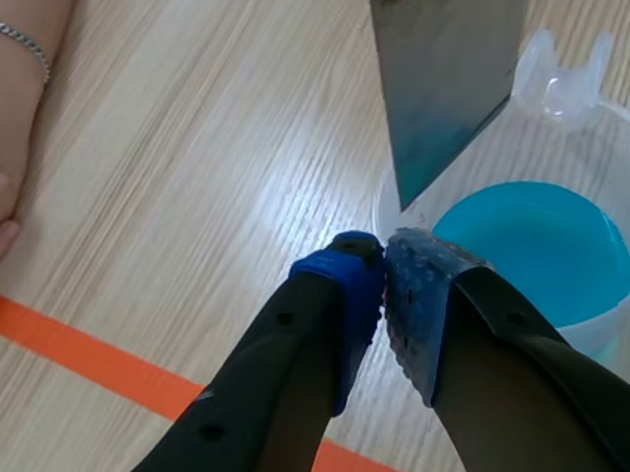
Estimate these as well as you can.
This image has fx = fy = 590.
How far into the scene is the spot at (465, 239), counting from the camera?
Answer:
24.3 centimeters.
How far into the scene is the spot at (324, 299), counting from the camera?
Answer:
9.4 centimeters.
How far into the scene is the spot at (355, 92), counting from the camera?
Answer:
33.5 centimeters.
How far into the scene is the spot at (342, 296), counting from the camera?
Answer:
9.9 centimeters.
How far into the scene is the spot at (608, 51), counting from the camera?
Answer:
28.5 centimeters.
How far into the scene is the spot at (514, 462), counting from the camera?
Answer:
8.1 centimeters.
